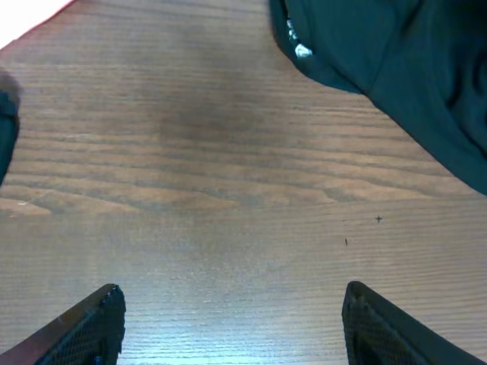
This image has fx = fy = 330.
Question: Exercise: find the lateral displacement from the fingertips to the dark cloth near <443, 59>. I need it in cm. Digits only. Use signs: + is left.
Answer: -20.0

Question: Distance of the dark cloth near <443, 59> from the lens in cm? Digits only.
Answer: 30.0

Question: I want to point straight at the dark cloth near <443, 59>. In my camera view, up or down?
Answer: up

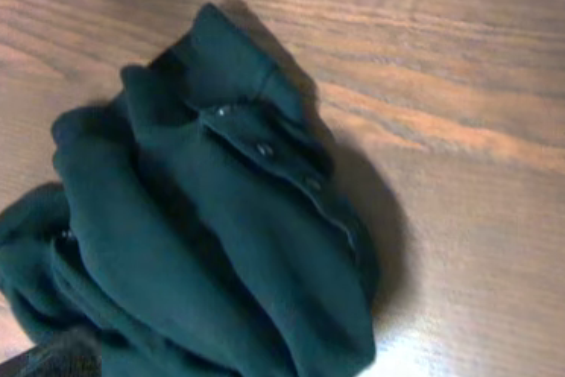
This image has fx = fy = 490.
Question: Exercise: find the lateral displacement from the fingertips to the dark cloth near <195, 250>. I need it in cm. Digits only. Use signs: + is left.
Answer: 8.0

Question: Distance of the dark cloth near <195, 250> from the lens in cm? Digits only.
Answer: 26.8

